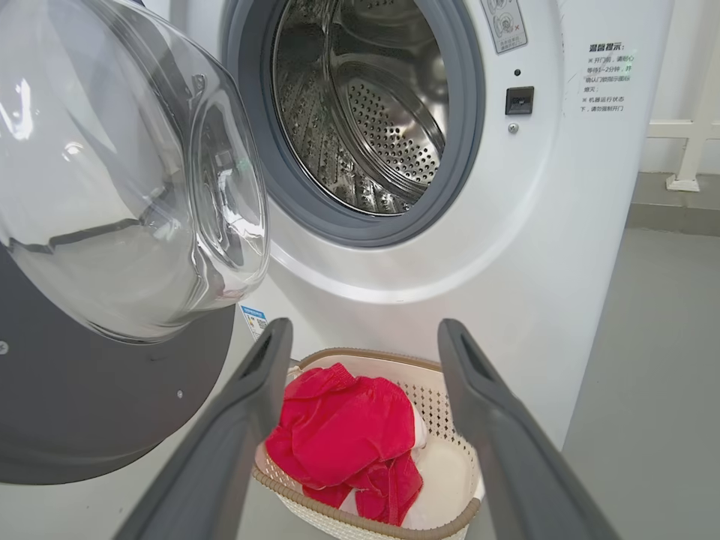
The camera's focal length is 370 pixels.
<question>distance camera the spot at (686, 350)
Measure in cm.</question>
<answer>66 cm</answer>
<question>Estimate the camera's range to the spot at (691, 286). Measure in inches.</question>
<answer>32 in</answer>
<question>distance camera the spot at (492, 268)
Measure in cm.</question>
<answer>41 cm</answer>
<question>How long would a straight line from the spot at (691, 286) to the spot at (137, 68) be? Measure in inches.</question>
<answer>42 in</answer>
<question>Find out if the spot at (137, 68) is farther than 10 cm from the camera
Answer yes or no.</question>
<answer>yes</answer>
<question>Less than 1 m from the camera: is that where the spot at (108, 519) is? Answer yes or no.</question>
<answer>yes</answer>
